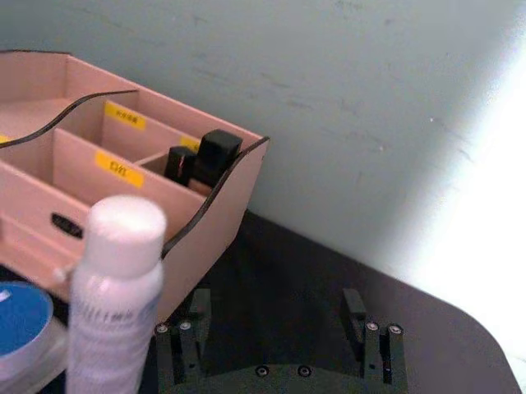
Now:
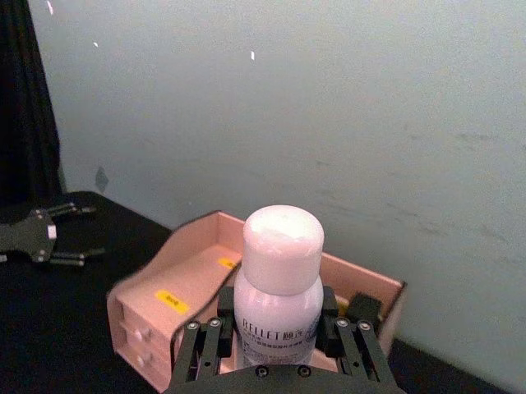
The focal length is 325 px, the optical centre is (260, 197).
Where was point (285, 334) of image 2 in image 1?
moved
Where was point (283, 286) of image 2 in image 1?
moved
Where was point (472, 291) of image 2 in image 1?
[324, 165]
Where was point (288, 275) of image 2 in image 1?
moved
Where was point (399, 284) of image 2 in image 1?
[262, 138]
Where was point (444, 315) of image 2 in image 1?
[298, 189]
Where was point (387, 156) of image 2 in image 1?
[268, 18]
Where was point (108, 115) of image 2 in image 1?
out of view
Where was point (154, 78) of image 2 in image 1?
out of view
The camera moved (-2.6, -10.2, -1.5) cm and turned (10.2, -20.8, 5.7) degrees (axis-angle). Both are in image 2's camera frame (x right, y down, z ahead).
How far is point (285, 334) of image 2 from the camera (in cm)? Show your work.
Same point in image 1: it moved, so can't triangulate
Depth ≈ 13.0 cm
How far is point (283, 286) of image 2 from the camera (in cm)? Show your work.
Same point in image 1: it moved, so can't triangulate
Depth ≈ 12.3 cm
